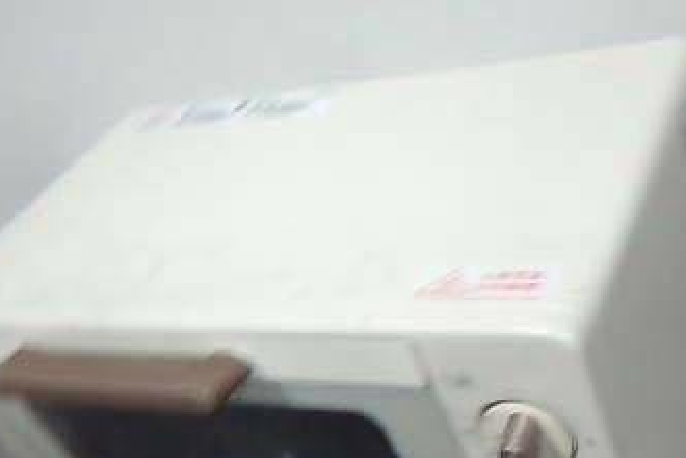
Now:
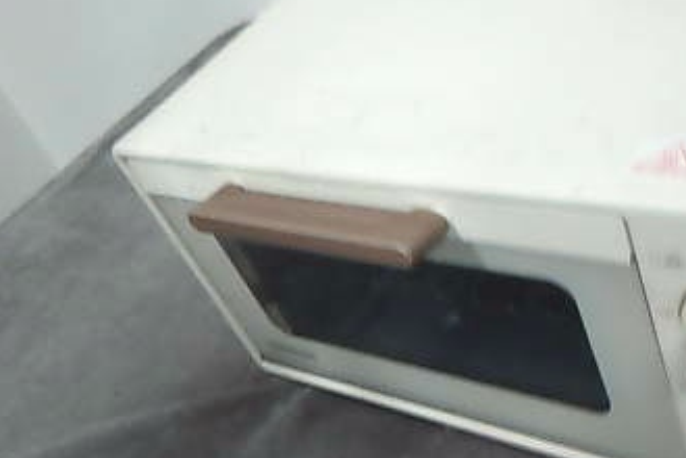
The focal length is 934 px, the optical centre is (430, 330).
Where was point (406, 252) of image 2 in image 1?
[207, 398]
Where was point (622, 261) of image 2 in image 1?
[418, 385]
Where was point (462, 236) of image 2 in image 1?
[266, 376]
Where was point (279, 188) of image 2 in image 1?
[78, 344]
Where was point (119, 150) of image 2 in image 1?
out of view
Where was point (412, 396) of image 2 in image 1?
out of view
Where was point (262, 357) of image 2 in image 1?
out of view
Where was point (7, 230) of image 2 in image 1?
out of view
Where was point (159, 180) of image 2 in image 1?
out of view
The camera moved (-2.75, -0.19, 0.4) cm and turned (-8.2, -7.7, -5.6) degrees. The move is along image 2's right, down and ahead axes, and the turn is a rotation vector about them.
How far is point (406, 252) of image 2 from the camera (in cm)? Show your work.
In image 1: (207, 398)
Lens distortion: small
Corrected for the turn = (207, 398) rotated by (8.2, 7.7, 5.6) degrees = (337, 249)
Parallax in x = 337 - 406 = -69 px
Pixels from centre = 337 - 430 = -93 px
Depth = (focal length × move right - pixels from centre × move ahead) / parallax = (934 × (-2.75) - (-93) × 0.4) / (-69) = (-2568.5 - (-37.2)) / (-69) = -2531.3 / (-69) = 36.7 cm
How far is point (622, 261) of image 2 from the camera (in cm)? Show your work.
In image 1: (418, 385)
Lens distortion: small
Corrected for the turn = (418, 385) rotated by (8.2, 7.7, 5.6) degrees = (545, 256)
Parallax in x = 545 - 622 = -77 px
Pixels from centre = 545 - 430 = 115 px
Depth = (focal length × move right - pixels from centre × move ahead) / parallax = (934 × (-2.75) - 115 × 0.4) / (-77) = (-2568.5 - 46) / (-77) = -2614.5 / (-77) = 34.0 cm
